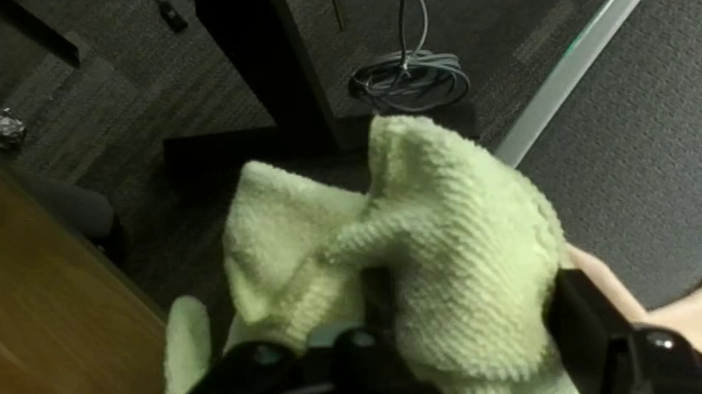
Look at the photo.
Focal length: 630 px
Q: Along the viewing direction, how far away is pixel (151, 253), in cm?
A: Roughly 130.7 cm from the viewpoint.
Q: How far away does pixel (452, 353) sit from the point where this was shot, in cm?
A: That's 14.3 cm.
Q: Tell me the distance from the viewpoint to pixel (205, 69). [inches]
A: Somewhere near 53.2 in.
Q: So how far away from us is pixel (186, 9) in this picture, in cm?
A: I'd say 137.6 cm.
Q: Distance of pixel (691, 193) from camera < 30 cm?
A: Yes.
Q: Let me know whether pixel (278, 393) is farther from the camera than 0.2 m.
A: No.
